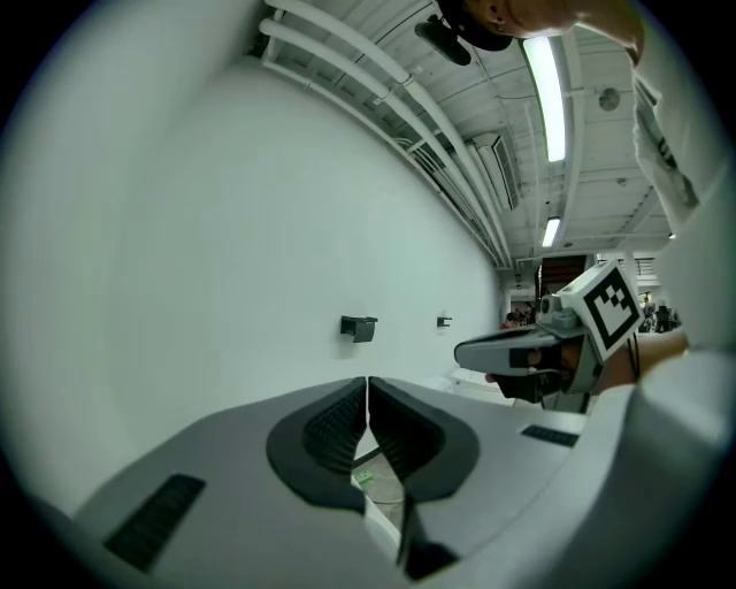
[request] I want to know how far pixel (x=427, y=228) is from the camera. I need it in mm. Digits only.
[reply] 1571
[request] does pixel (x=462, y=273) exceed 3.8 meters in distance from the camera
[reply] No.
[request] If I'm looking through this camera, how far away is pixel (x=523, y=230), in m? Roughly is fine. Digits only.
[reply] 2.81
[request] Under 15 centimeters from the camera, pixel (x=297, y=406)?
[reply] Yes.
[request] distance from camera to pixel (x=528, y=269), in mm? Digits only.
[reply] 4189
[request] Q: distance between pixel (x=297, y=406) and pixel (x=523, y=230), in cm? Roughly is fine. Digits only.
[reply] 453
